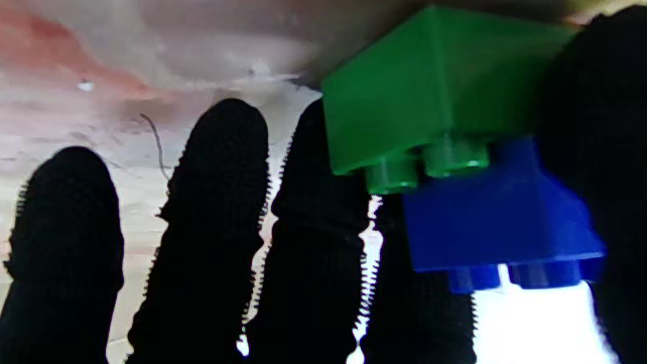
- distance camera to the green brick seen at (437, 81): 7.9 centimeters.
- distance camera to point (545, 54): 8.7 centimeters.
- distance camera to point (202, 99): 10.8 centimeters.
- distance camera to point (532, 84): 8.4 centimeters.
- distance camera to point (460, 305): 11.3 centimeters.
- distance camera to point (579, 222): 8.2 centimeters.
